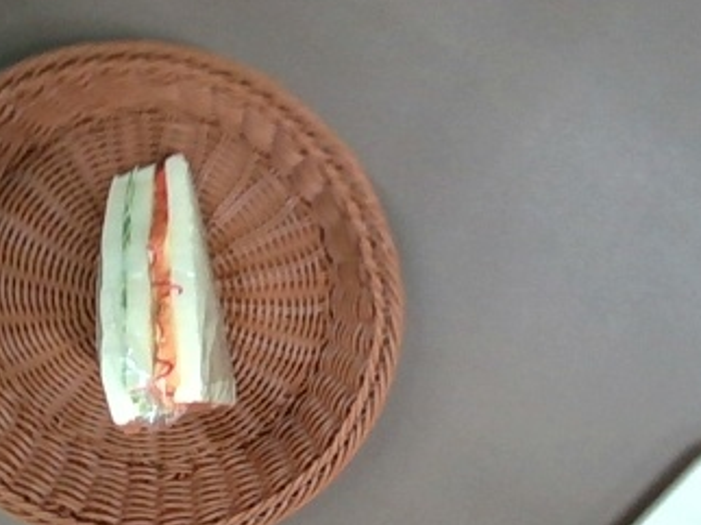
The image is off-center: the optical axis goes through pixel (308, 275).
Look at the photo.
**What are the camera-frame x, y, z coordinates of the sandwich, in cm? The axes are x right, y up, z backward.**
(-7.6, -1.0, -43.0)

